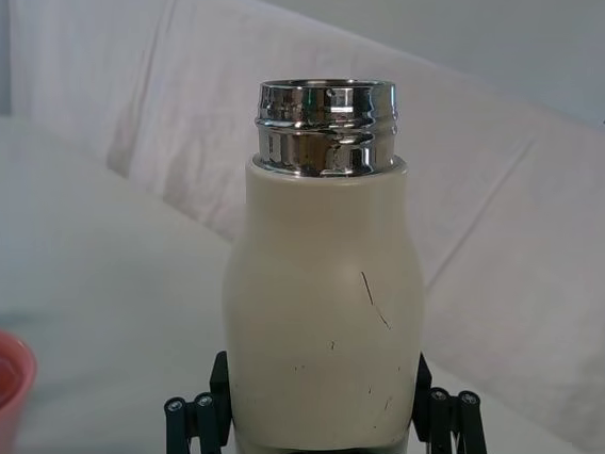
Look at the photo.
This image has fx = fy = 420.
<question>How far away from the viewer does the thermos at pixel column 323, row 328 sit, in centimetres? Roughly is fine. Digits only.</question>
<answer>12</answer>
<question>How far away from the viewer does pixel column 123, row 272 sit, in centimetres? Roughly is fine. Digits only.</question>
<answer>45</answer>
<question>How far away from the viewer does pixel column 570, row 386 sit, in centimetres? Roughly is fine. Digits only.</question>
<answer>49</answer>
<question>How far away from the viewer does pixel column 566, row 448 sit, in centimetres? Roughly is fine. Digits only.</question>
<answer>44</answer>
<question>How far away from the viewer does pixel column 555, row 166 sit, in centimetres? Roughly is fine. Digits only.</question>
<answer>45</answer>
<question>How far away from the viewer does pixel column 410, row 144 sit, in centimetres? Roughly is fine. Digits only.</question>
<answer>51</answer>
